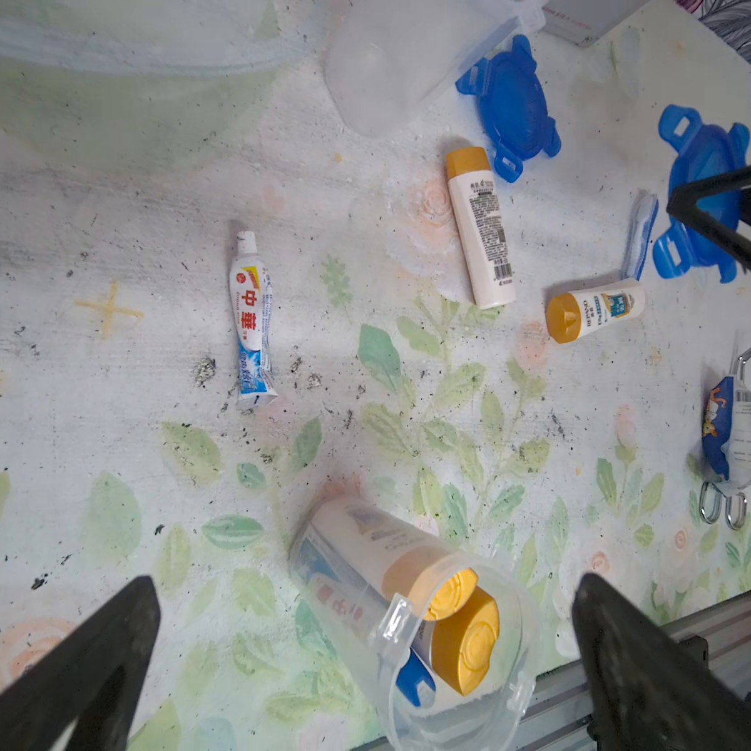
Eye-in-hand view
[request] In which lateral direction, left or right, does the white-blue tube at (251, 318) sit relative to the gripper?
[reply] left
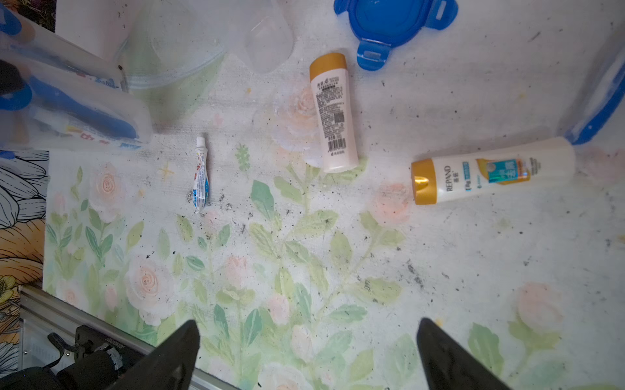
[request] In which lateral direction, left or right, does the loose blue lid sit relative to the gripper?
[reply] right
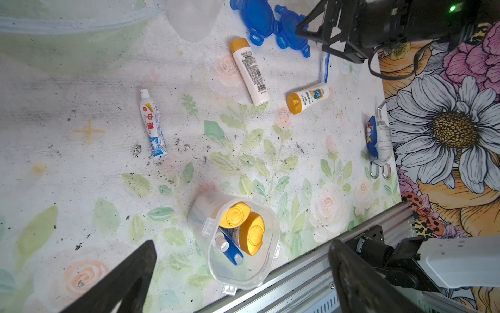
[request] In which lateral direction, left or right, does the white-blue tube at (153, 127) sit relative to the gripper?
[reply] left
